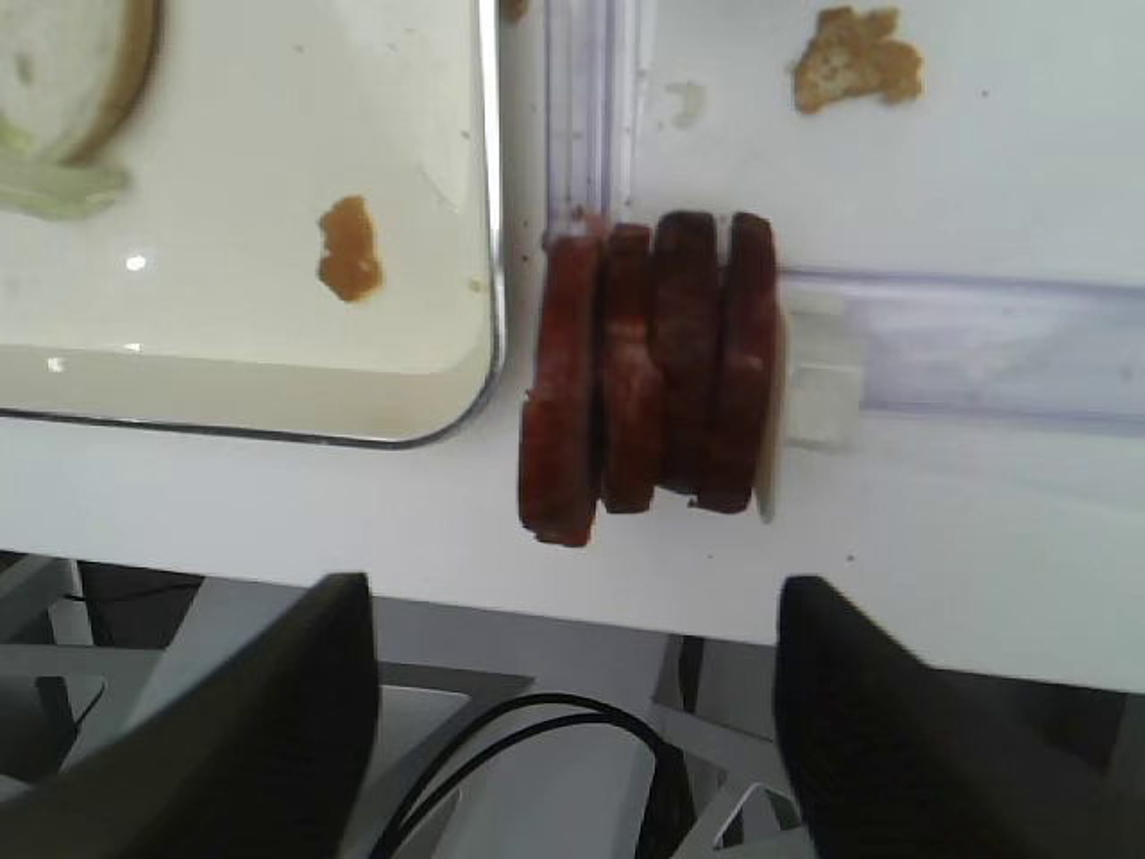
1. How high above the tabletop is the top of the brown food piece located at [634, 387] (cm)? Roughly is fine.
Approximately 6 cm
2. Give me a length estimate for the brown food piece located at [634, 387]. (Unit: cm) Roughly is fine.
Approximately 6 cm
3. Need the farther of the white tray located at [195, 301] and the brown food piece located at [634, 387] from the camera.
The white tray
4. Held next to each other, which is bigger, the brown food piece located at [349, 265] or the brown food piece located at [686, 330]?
The brown food piece located at [686, 330]
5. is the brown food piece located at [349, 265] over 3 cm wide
Nope
